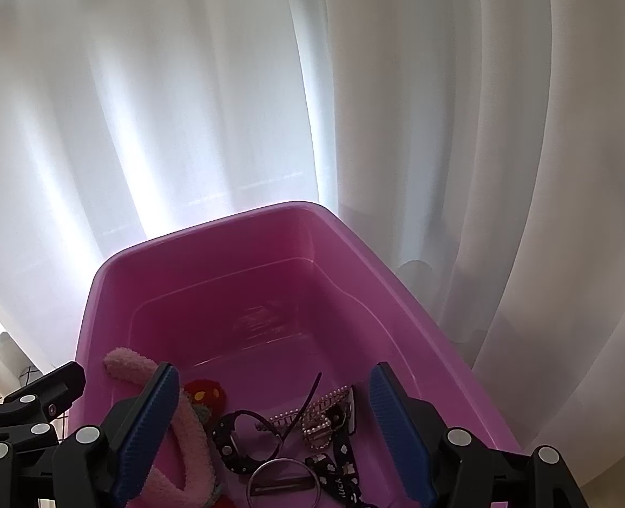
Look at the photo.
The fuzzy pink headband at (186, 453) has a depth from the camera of 26.0 cm.
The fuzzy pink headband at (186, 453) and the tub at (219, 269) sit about 20.4 cm from each other.
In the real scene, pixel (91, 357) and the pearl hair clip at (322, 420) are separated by 25.4 cm, point to point.
